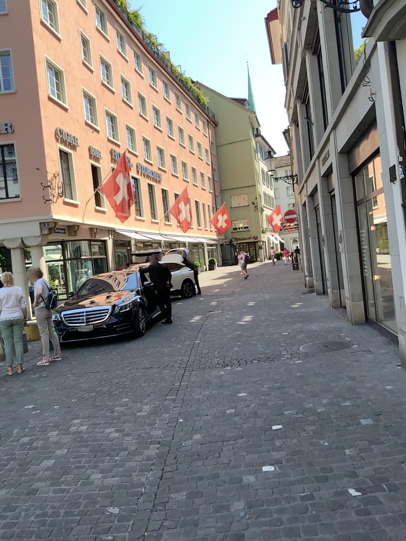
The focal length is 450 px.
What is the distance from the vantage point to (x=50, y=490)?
122 inches

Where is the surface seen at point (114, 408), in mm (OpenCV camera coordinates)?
(-940, 1458, 4746)

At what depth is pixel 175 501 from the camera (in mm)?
2816

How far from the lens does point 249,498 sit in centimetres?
272

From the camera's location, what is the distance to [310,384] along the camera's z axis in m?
4.81

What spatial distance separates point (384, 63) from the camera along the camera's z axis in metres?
4.35

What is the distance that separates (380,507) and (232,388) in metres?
2.58

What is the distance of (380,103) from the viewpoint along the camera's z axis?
4535 millimetres

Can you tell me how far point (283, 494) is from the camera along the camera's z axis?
2719 millimetres

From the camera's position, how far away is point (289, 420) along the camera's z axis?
3.91m

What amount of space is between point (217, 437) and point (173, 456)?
0.44 meters

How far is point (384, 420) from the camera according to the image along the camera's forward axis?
12.1ft

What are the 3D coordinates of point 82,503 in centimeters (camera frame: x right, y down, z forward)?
(-78, 150, 289)

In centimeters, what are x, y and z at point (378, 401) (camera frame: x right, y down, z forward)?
(159, 121, 412)
